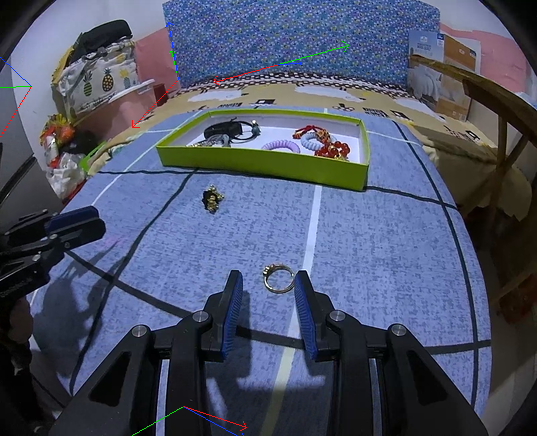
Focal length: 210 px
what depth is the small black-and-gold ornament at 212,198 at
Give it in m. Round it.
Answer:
0.20 metres
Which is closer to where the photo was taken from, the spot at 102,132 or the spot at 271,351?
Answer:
The spot at 271,351
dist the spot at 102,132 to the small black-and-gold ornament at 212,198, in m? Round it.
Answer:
1.23 metres
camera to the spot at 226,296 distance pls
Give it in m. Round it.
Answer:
0.09 metres
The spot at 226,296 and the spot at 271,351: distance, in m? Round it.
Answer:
0.05 metres
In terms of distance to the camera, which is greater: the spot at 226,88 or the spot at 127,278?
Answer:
The spot at 226,88
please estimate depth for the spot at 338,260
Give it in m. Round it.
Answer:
0.15 metres
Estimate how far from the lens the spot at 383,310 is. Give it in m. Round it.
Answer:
0.12 metres
